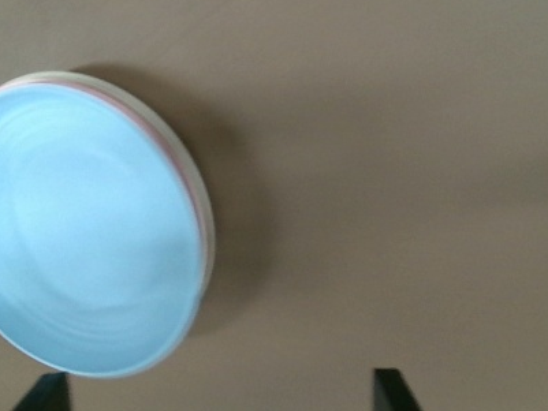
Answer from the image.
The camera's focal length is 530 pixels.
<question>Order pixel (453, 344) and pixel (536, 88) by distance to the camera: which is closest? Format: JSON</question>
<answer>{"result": "pixel (536, 88)"}</answer>
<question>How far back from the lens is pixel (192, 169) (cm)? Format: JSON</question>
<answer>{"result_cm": 32.7}</answer>
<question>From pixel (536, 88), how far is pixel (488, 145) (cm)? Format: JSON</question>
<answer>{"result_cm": 3.9}</answer>
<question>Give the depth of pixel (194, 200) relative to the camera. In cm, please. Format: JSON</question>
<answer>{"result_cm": 32.1}</answer>
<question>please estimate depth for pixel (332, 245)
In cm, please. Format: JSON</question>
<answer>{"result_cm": 34.2}</answer>
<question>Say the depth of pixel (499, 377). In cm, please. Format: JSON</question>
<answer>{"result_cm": 34.1}</answer>
